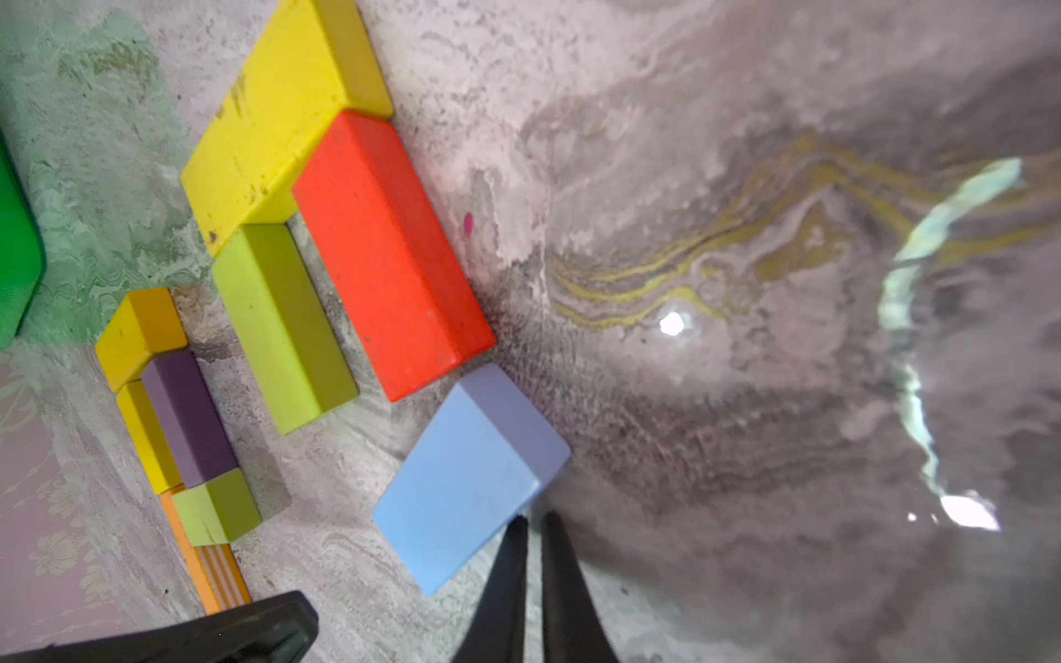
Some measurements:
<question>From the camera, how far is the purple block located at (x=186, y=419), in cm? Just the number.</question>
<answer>18.0</answer>
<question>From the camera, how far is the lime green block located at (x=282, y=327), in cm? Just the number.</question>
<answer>11.5</answer>
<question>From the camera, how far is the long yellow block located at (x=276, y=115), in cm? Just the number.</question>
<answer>9.5</answer>
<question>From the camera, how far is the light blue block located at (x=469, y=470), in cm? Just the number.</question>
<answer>8.6</answer>
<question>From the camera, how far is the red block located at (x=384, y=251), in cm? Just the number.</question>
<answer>8.5</answer>
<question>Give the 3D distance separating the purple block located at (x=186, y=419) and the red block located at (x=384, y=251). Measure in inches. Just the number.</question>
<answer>6.8</answer>
